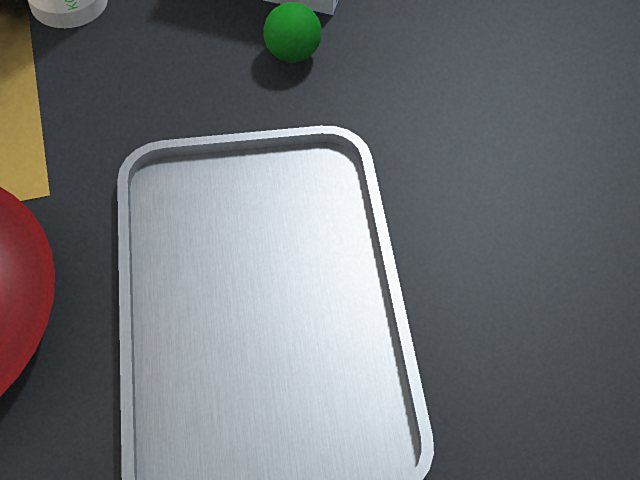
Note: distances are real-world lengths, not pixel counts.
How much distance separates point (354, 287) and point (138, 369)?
14.0cm

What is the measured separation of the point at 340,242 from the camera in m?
0.527

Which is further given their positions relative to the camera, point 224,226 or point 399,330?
point 224,226

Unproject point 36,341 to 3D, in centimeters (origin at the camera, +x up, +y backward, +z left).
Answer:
(-5.8, -46.8, 16.3)

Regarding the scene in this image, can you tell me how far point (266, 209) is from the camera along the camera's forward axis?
1.767ft

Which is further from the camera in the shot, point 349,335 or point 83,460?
point 349,335

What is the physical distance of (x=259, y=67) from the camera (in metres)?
0.609

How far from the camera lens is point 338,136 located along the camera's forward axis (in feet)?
1.845

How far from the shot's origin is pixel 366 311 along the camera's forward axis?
1.644 feet

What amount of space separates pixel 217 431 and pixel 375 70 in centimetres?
29.7

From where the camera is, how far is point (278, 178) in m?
0.552

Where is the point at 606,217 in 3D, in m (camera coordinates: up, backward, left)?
(0.015, -0.547, -0.192)

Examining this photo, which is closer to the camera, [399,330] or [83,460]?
[83,460]

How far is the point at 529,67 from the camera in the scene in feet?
2.024

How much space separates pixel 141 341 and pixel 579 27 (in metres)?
0.415

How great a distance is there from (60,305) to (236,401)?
5.02 inches

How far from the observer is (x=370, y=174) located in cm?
54.4
